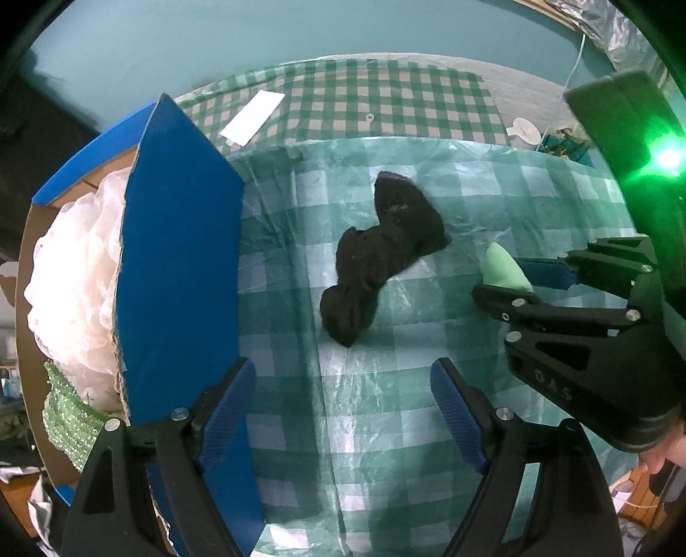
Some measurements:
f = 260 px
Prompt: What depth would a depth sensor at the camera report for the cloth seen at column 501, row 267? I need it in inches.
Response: 5.3 inches

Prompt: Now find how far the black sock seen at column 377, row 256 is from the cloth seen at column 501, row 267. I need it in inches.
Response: 3.0 inches

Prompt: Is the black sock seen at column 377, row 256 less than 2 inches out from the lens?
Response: no

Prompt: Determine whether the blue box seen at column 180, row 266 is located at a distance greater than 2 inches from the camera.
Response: yes

